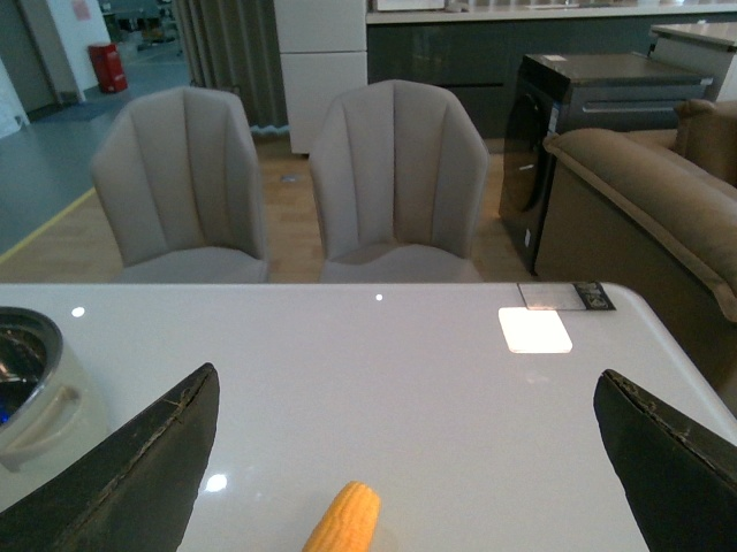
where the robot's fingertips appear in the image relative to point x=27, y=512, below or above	above
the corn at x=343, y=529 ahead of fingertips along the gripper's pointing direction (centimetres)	14.1
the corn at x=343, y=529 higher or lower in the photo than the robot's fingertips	lower
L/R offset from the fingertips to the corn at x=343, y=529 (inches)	left by 1.1
